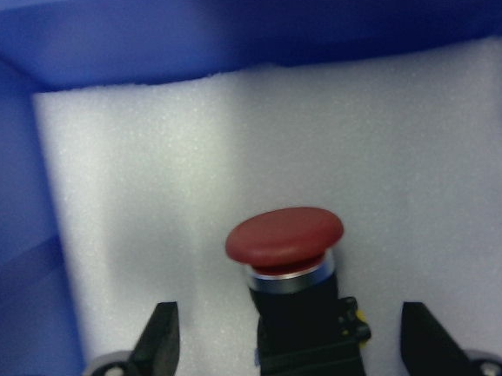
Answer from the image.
Question: width of the red button @ <279, 241> (millimeters)?
Answer: 37 mm

